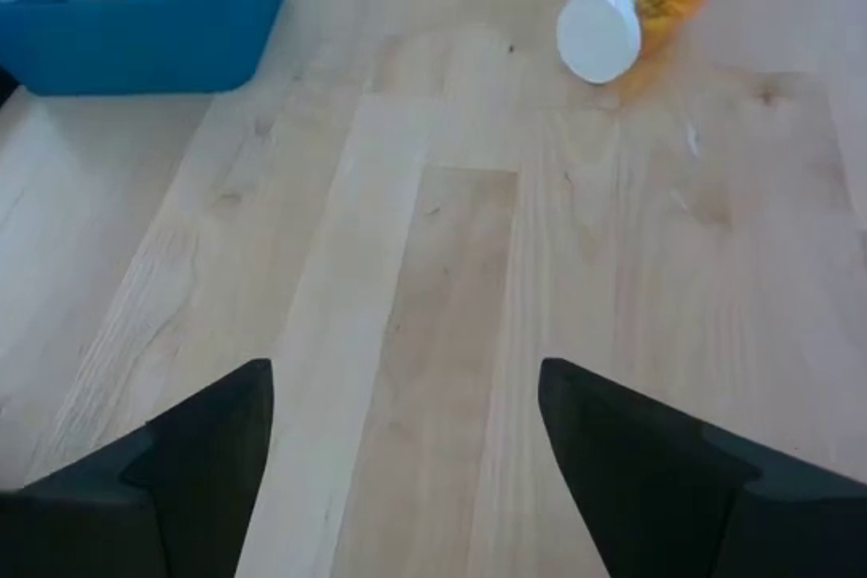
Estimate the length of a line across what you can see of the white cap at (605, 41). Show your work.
True size: about 4.2 cm
Edge pixels: (557, 41), (641, 41)
Size in the image = 641 - 557 = 84 px
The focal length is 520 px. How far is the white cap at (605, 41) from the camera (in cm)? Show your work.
Depth = focal length * true size / size in the image = 520 * 4.2 / 84 = 26.0 cm
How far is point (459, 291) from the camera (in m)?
0.232
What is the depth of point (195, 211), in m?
0.280
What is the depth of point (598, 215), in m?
0.238
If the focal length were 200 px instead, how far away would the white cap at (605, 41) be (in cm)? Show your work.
Depth = focal length * true size / size in the image = 200 * 4.2 / 84 = 10.0 cm
